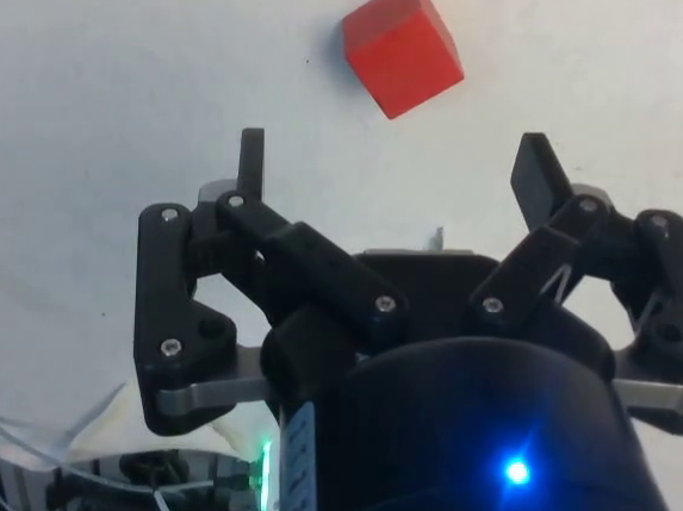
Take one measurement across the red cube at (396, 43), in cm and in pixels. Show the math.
Real span ≈ 6.7 cm
Endpoints: (371, 0), (429, 98)
Span in the image = √((429 − 371)² + (98 − 0)²) = 114 px
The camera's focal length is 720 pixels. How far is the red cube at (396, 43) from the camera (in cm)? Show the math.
Depth = focal length × real span / span in the image = 720 × 6.7 / 114 = 42.3 cm
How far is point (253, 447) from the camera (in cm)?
70.2
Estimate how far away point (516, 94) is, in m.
0.466
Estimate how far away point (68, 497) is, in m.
0.779
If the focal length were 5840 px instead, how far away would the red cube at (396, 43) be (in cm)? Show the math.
Depth = focal length × real span / span in the image = 5840 × 6.7 / 114 = 343.2 cm
